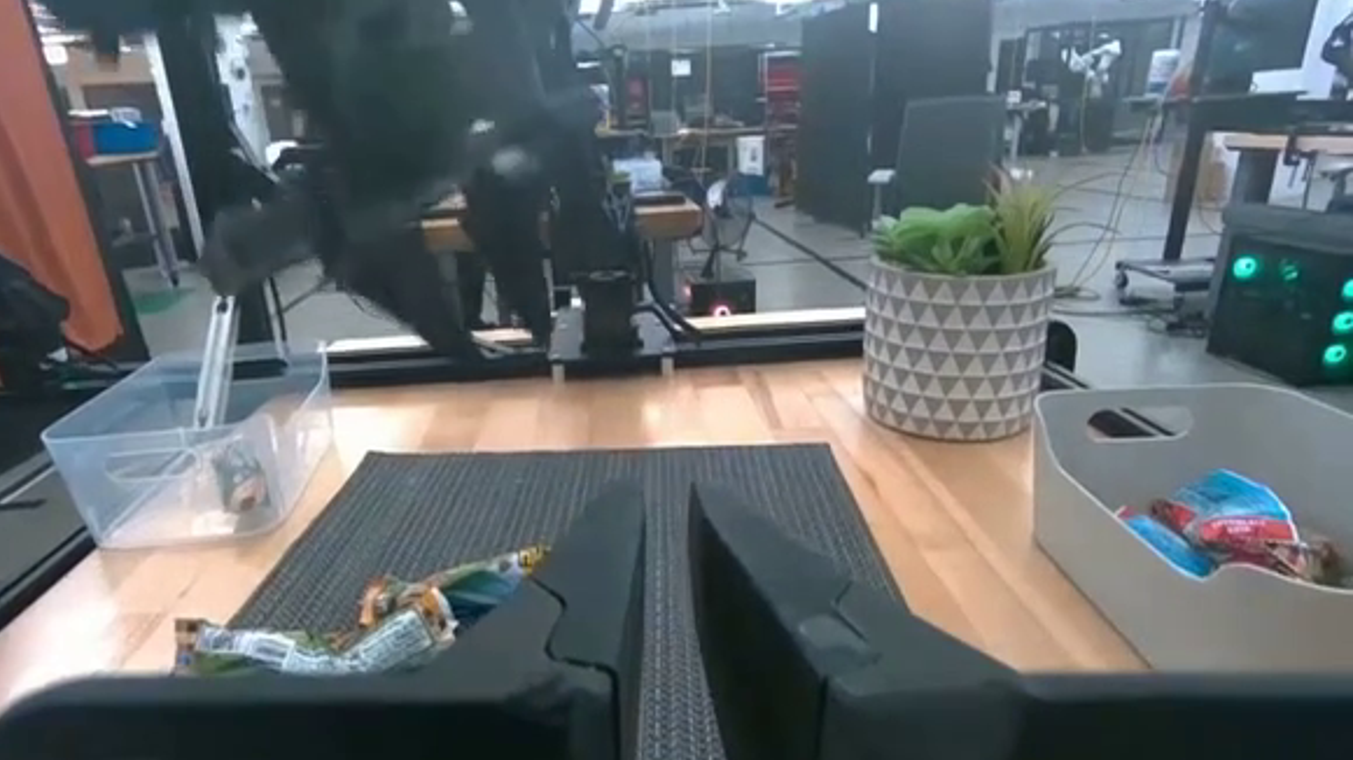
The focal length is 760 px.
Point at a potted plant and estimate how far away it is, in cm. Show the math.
Location: (962, 280)
Endpoints: (948, 440), (968, 205)
Size in the image = sqrt((968 - 948)**2 + (440 - 205)**2) = 236 px
Physical size ~ 17.4 cm
Distance = focal length * physical size / size in the image = 760 * 17.4 / 236 = 56.0 cm
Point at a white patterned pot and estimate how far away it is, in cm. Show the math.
Location: (957, 327)
Endpoints: (952, 440), (960, 279)
Size in the image = sqrt((960 - 952)**2 + (440 - 279)**2) = 161 px
Physical size ~ 12.0 cm
Distance = focal length * physical size / size in the image = 760 * 12.0 / 161 = 56.6 cm
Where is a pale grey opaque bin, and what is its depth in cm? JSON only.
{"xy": [1242, 618], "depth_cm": 27.6}
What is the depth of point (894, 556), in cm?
43.1
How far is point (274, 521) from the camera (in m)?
0.505
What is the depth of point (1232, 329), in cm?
307.7
